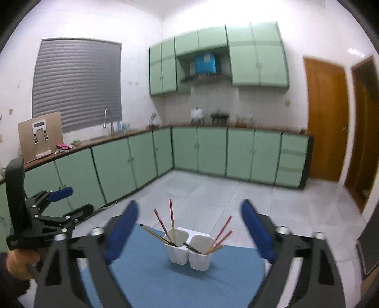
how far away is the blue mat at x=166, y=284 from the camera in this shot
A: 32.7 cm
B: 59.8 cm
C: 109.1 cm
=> A
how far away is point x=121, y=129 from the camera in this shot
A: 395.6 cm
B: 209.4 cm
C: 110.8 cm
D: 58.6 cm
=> B
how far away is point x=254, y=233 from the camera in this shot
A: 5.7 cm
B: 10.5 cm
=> B
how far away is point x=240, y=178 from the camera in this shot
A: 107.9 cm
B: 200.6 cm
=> B
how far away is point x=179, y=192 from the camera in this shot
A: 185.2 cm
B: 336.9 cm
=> A
